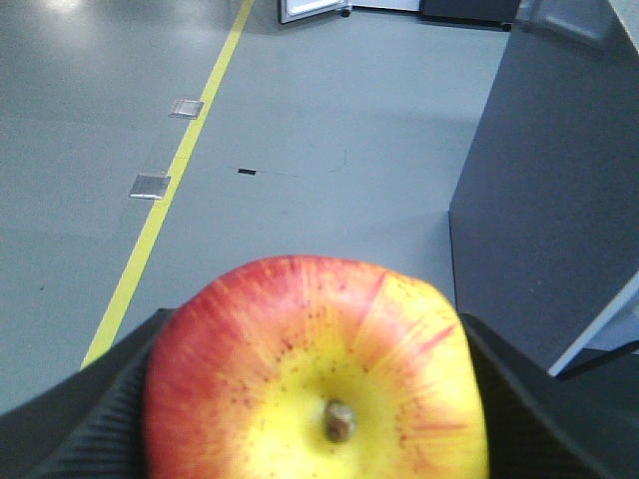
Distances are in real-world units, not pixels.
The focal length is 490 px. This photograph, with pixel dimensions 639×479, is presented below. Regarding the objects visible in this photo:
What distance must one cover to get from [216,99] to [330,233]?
85.8cm

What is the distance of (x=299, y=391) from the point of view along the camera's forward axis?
0.092 m

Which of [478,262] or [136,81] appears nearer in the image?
[478,262]

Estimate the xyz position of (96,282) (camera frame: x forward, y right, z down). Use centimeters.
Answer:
(147.3, -66.0, 17.5)

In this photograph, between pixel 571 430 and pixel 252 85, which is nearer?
pixel 571 430

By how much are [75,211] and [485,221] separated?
51.02 inches

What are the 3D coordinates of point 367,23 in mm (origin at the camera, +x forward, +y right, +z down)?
(2509, 251, -1020)

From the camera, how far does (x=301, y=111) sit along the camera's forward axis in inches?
79.93

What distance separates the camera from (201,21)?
2.484 m

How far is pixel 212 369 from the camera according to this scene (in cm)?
9.0

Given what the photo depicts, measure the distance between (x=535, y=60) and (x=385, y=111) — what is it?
1.062 m

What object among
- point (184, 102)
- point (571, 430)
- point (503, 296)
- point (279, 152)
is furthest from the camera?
point (184, 102)

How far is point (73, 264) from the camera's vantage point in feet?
4.956

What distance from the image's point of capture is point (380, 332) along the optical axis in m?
0.094

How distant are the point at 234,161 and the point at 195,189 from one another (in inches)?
7.47

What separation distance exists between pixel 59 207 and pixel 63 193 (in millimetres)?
67

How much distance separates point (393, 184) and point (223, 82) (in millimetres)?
917

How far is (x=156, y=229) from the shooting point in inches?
63.41

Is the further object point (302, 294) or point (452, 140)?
point (452, 140)

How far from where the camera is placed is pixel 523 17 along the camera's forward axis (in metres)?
1.105

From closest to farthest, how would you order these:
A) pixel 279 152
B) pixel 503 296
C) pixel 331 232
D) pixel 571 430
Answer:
pixel 571 430 → pixel 503 296 → pixel 331 232 → pixel 279 152

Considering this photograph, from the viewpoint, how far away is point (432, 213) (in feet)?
5.521

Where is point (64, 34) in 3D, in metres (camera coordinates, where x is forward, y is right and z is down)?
(2.383, -1.219, -0.913)
